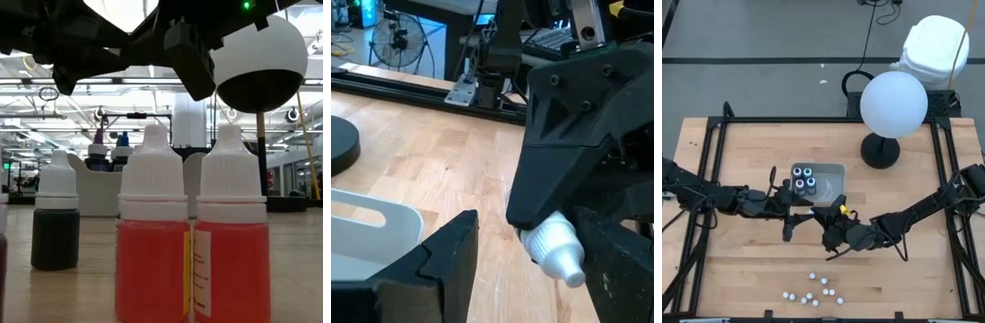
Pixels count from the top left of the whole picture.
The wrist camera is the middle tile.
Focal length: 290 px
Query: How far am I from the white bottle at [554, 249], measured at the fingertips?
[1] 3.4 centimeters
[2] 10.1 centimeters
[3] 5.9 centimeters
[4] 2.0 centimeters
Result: 4
